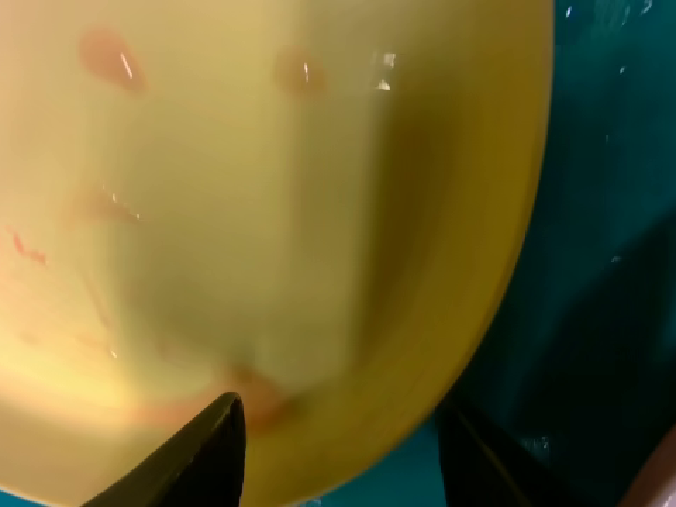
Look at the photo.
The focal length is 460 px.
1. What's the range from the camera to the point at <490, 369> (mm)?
Estimated at 94 mm.
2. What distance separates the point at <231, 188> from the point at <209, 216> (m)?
I get 0.008 m.
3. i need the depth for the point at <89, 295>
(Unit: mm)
Close to 108 mm.
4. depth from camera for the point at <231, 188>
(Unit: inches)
Estimated at 3.6 in.
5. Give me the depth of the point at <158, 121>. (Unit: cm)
Its depth is about 9.2 cm.
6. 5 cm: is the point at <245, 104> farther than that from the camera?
Yes.
